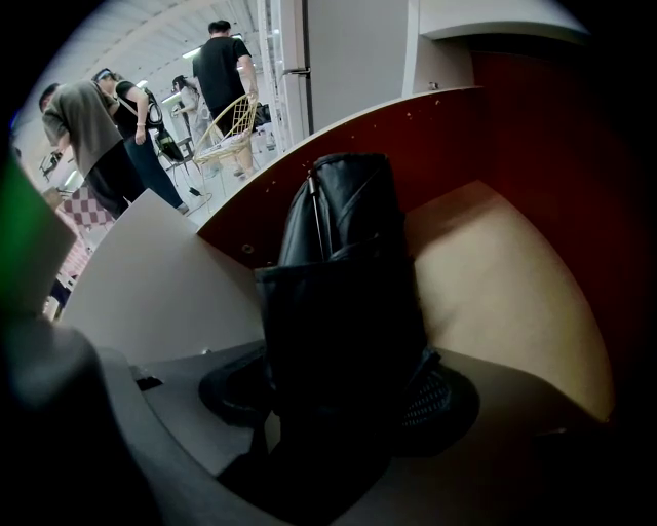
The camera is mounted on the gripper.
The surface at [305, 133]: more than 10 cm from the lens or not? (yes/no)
yes
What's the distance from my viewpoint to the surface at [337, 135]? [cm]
8.2 cm
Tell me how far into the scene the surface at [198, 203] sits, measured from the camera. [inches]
47.9 in
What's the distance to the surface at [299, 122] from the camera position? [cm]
30.3 cm
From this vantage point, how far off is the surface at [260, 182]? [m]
0.105 m
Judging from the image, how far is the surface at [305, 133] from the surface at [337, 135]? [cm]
36.3 cm
